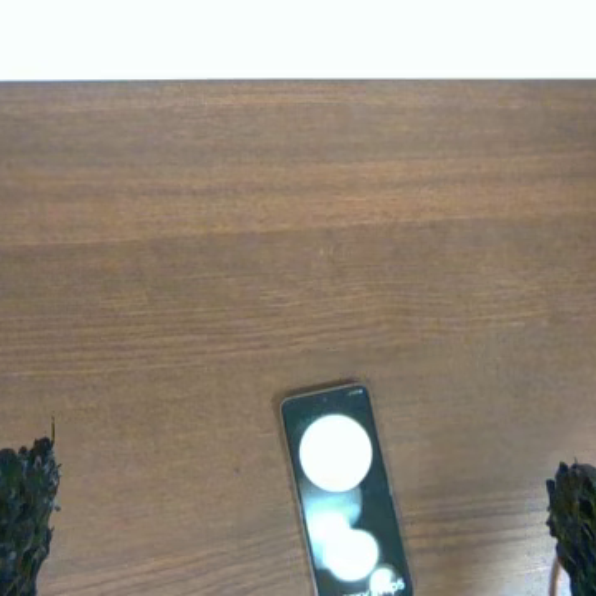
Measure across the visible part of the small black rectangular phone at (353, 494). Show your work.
Physical size ≈ 7.0 cm
Edge pixels: (300, 507), (389, 486)
Size in pixels = sqrt((389 - 300)^2 + (507 - 486)^2) = 91 px
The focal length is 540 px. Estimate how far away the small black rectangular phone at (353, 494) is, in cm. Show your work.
Depth = focal length * physical size / size in pixels = 540 * 7.0 / 91 = 41.5 cm
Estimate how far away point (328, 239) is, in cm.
46.6
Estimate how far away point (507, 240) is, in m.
0.496
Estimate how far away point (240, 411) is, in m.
0.417
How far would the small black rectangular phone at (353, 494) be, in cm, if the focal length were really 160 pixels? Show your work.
Depth = focal length * physical size / size in pixels = 160 * 7.0 / 91 = 12.3 cm
